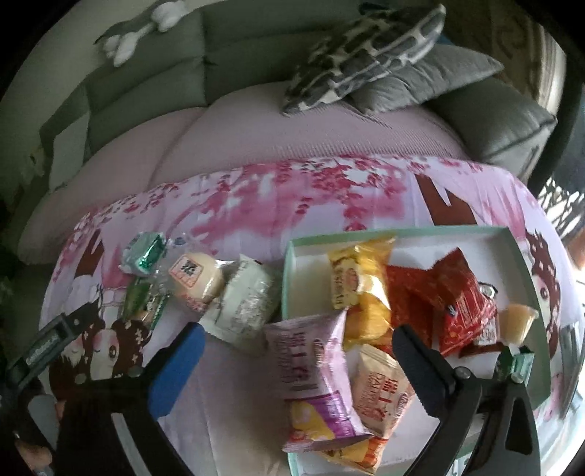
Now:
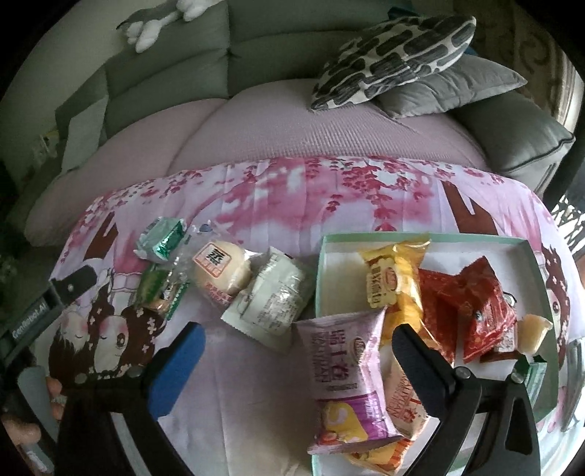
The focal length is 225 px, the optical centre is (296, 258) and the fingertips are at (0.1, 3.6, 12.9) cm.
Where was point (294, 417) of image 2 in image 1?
[271, 417]
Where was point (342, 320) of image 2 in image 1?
[304, 323]
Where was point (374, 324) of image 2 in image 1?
[334, 326]
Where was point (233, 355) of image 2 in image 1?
[211, 360]
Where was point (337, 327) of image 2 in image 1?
[299, 330]
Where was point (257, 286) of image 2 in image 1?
[228, 294]
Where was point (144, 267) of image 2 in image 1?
[129, 281]
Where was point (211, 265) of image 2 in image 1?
[185, 276]
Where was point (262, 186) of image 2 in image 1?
[235, 194]
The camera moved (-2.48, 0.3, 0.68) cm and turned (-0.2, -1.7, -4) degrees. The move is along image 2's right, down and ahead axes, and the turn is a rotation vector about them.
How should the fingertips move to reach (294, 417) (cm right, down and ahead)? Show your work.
Match in image 1: (271, 417)
Lens distortion: too large to triangulate
Depth by eye: about 15.9 cm
Right of the camera: about -0.2 cm
Down from the camera: about 13.8 cm
Offset = (right, down, depth) - fingertips = (-0.2, 13.8, 15.9) - (0.1, 3.6, 12.9) = (-0.3, 10.2, 3.0) cm
Between the fingers? no
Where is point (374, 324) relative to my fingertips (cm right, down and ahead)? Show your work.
Match in image 1: (334, 326)
Lens distortion: too large to triangulate
Depth by eye: about 13.7 cm
Right of the camera: about 5.1 cm
Down from the camera: about 4.4 cm
Offset = (right, down, depth) - fingertips = (5.1, 4.4, 13.7) - (0.1, 3.6, 12.9) = (5.0, 0.8, 0.8) cm
Between the fingers? no
